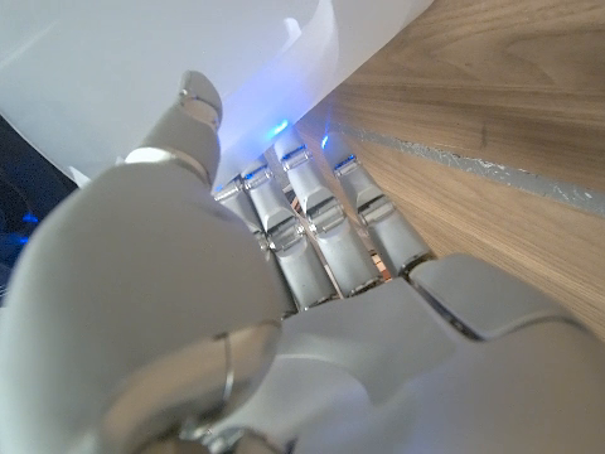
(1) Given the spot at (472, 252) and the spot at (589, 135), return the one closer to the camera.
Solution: Pretty sure it's the spot at (589, 135).
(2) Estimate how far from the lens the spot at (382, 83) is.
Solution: Approximately 34.7 cm.
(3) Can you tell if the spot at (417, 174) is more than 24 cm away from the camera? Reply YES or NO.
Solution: YES
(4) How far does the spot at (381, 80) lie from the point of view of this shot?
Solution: The spot at (381, 80) sits about 34.6 cm away.
